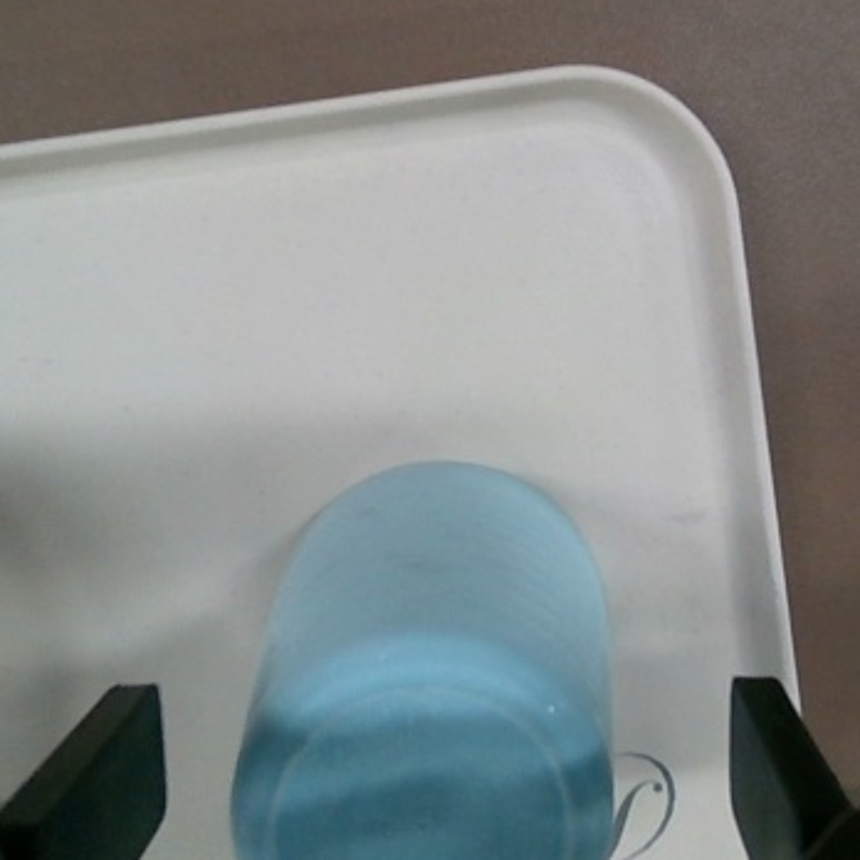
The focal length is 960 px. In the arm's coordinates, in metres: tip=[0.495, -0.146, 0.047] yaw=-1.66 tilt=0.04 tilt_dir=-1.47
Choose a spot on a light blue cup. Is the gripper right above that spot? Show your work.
Light blue cup: at (423, 777)
Going straight down, the gripper lands at: (451, 699)
Offset right in the picture ~ -0.003 m
Offset up in the picture ~ 0.005 m, ignoring height (the point only appears below the landing spot because of the viewpoint)
Picture right, in the arm's axes = (cos(yaw), sin(yaw)) = (cos(-1.66), sin(-1.66)) = (-0.089, -0.996)
Picture up, in the arm's axes = (-sin(yaw), cos(yaw)) = (0.996, -0.089)
Move = offset right * picture right + offset up * picture up = -0.003 * (-0.089, -0.996) + 0.005 * (0.996, -0.089) = (0.005, 0.003) m
New position = tip + move = (0.495, -0.146) + (0.005, 0.003) = (0.500, -0.143) m
Distance to move = sqrt(0.005**2 + 0.003**2) = 0.006 m
Lined up (within 0.02 m)? 0.006 < 0.02, so yes
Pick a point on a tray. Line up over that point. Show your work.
Tray: at (72, 374)
Going straight down, the gripper lands at: (451, 699)
Offset right in the picture ~ -0.083 m
Offset up in the picture ~ 0.052 m
Picture right, in the arm's axes = (cos(yaw), sin(yaw)) = (cos(-1.66), sin(-1.66)) = (-0.089, -0.996)
Picture up, in the arm's axes = (-sin(yaw), cos(yaw)) = (0.996, -0.089)
Move = offset right * picture right + offset up * picture up = -0.083 * (-0.089, -0.996) + 0.052 * (0.996, -0.089) = (0.059, 0.078) m
New position = tip + move = (0.495, -0.146) + (0.059, 0.078) = (0.554, -0.068) m
Distance to move = sqrt(0.059**2 + 0.078**2) = 0.098 m
Lined up already (within 0.02 m)? 0.098 >= 0.02, so no
